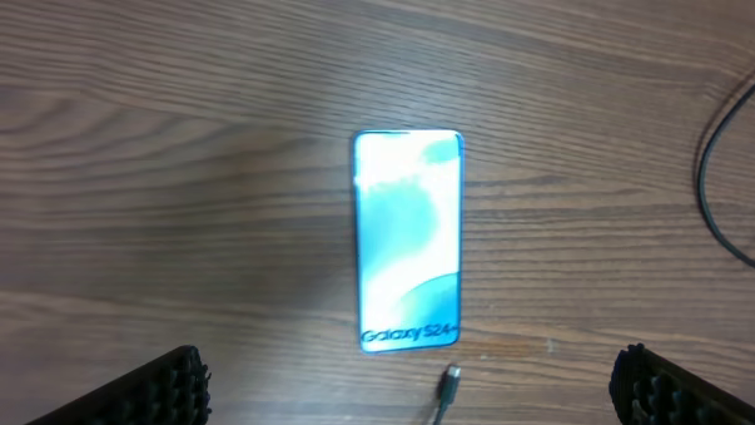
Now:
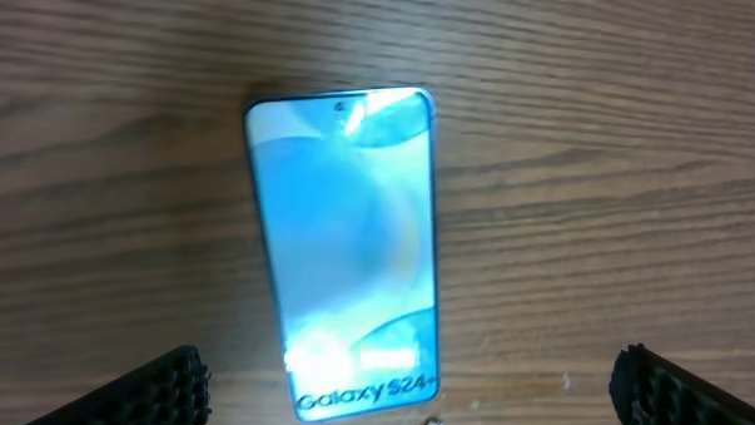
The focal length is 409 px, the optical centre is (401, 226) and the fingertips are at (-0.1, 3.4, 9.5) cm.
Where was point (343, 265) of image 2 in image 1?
[402, 238]
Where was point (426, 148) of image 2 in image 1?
[457, 168]
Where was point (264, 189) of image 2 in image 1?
[360, 187]
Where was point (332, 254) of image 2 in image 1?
[397, 231]
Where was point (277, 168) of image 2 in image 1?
[370, 174]
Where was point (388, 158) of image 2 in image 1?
[435, 173]
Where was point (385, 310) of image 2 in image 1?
[425, 271]
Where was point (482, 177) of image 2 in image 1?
[490, 189]
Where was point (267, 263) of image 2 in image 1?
[355, 234]
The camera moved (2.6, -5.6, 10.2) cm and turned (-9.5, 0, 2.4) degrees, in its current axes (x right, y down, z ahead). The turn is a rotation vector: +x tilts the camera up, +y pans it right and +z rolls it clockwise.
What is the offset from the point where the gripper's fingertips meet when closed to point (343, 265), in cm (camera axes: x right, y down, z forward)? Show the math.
In image 1: (402, 238)
Lens distortion: small
With the camera's turn undone = (402, 238) rotated by (9.5, 0, -2.4) degrees = (401, 170)
Parallax in y = 170 - 265 = -95 px
Pixels from centre = 170 - 226 = -56 px
Depth = (focal length * move down - pixels from centre * move ahead) / parallax = (409 * (-5.6) - (-56) * 10.2) / (-95) = (-2290.4 - (-571.2)) / (-95) = -1719.2 / (-95) = 18.1 cm
Right of the camera = (x - centre x) * depth / focal length = (343 - 401) * 18.1 / 409 = -2.6 cm
Down from the camera = (y - centre y) * depth / focal length = (265 - 226) * 18.1 / 409 = 1.7 cm
Offset = (right, down, depth) - fingertips = (-2.6, 1.7, 18.1) - (-0.1, 3.4, 9.5) = (-2.5, -1.7, 8.6) cm
Would the fingertips close on that exact spot? no
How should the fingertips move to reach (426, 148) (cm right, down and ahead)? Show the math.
In image 1: (457, 168)
Lens distortion: small
With the camera's turn undone = (457, 168) rotated by (9.5, 0, -2.4) degrees = (455, 94)
Parallax in y = 94 - 148 = -54 px
Pixels from centre = 94 - 226 = -132 px
Depth = (focal length * move down - pixels from centre * move ahead) / parallax = (409 * (-5.6) - (-132) * 10.2) / (-54) = (-2290.4 - (-1346.4)) / (-54) = -944 / (-54) = 17.5 cm
Right of the camera = (x - centre x) * depth / focal length = (426 - 401) * 17.5 / 409 = 1.1 cm
Down from the camera = (y - centre y) * depth / focal length = (148 - 226) * 17.5 / 409 = -3.3 cm
Offset = (right, down, depth) - fingertips = (1.1, -3.3, 17.5) - (-0.1, 3.4, 9.5) = (1.2, -6.7, 8.0) cm
Would the fingertips close on that exact spot? no
